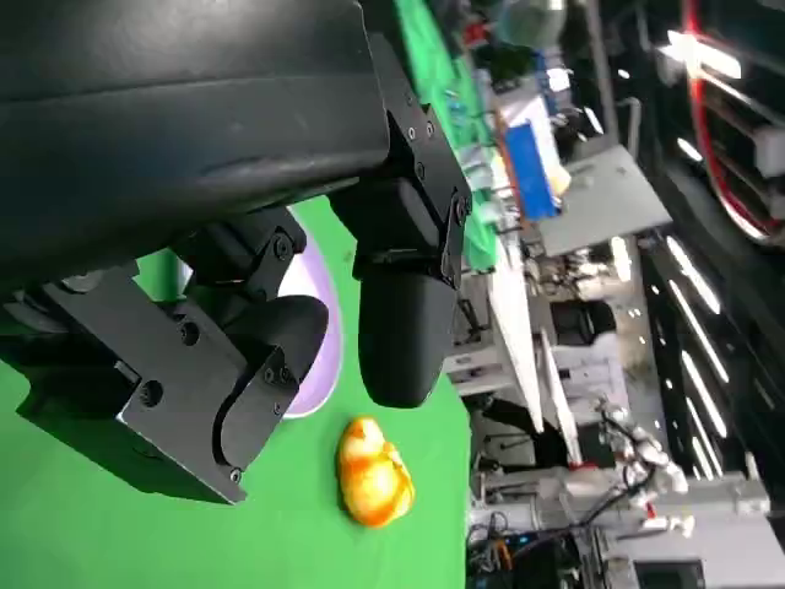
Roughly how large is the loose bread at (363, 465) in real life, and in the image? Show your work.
Actual size ≈ 9.5 cm
Opposite edges: (344, 430), (393, 521)
Apparent size = √((393 − 344)² + (521 − 430)²) = 103 px
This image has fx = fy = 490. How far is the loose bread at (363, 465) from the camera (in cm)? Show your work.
Depth = focal length × actual size / apparent size = 490 × 9.5 / 103 = 45.2 cm
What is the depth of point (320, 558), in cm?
38.9
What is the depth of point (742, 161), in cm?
487.3
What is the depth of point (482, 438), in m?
3.695
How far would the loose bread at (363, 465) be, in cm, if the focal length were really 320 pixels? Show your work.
Depth = focal length × actual size / apparent size = 320 × 9.5 / 103 = 29.5 cm
